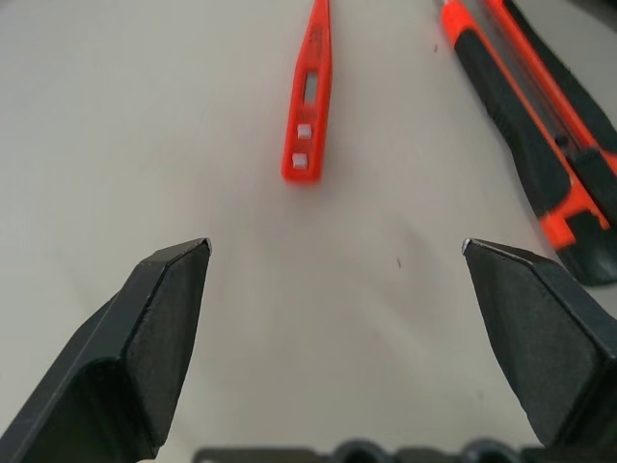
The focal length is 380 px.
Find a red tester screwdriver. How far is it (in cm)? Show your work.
Location: (305, 142)
Edge pixels: (292, 89), (329, 94)
Size in pixels = sqrt((329 - 292)^2 + (94 - 89)^2) = 37 px
Physical size ≈ 1.7 cm
Distance = focal length * physical size / size in pixels = 380 * 1.7 / 37 = 17.5 cm
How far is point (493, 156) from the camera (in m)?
0.164
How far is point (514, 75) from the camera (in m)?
0.162
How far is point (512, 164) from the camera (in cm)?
16.3
